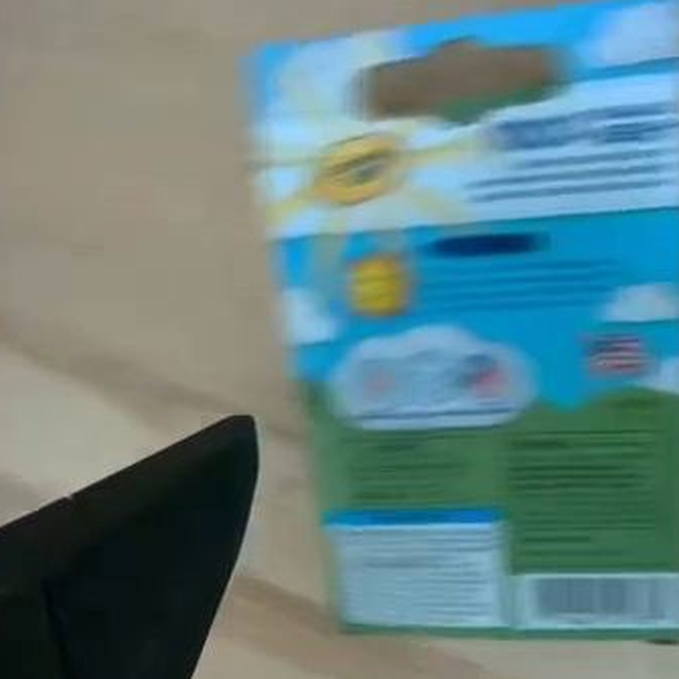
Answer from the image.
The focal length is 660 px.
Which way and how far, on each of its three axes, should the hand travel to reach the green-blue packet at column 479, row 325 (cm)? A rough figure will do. 0 cm left / 2 cm up / 1 cm forward
